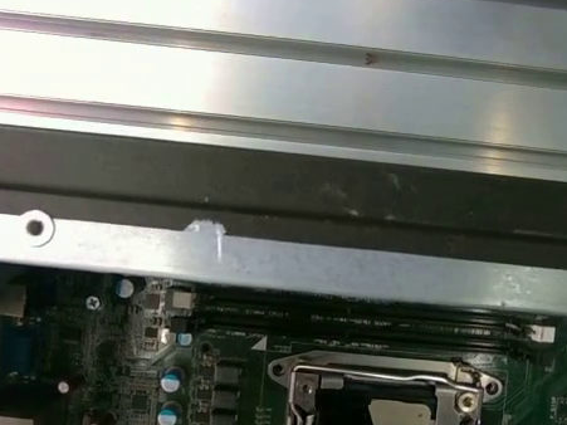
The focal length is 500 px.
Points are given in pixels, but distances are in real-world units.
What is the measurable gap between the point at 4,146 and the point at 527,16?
0.821ft

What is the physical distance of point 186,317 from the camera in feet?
0.66

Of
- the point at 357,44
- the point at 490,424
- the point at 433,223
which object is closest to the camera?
the point at 433,223

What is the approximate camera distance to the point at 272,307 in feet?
0.70

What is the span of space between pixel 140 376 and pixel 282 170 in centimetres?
17.9

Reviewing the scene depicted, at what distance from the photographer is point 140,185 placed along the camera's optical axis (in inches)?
2.66

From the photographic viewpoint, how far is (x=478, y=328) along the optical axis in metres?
0.21

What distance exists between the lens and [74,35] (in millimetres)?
246

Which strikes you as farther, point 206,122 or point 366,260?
point 206,122

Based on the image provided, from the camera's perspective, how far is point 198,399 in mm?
216

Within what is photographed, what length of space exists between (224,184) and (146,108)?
0.19 metres

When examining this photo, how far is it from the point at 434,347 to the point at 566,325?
0.06 meters

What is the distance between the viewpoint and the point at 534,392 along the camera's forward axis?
213 mm

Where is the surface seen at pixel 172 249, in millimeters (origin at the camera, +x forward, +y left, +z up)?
(68, 15, -5)

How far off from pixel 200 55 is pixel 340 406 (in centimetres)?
18.0

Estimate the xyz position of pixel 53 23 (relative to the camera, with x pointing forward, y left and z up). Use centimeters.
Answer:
(24.6, 11.1, 9.1)

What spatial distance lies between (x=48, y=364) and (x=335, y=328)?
124mm

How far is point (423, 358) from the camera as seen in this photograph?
213 millimetres

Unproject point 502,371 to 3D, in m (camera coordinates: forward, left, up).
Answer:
(0.213, -0.096, -0.070)

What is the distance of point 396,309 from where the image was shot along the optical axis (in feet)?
0.69

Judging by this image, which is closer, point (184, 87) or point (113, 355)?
point (113, 355)

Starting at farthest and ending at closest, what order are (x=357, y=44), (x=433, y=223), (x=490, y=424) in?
(x=357, y=44) → (x=490, y=424) → (x=433, y=223)

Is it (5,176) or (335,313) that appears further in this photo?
(335,313)
